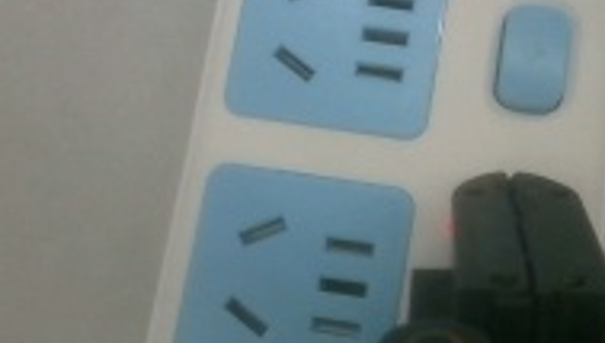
Pick the nearer of the surface at (516,283) and the surface at (280,315). Return JSON.
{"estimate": "surface at (516,283)"}
What's the range from the camera to the blue switch, in inches? Return JSON.
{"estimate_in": 4.4}
What's the camera's distance to the surface at (596,219), in inches? Return JSON.
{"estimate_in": 3.9}
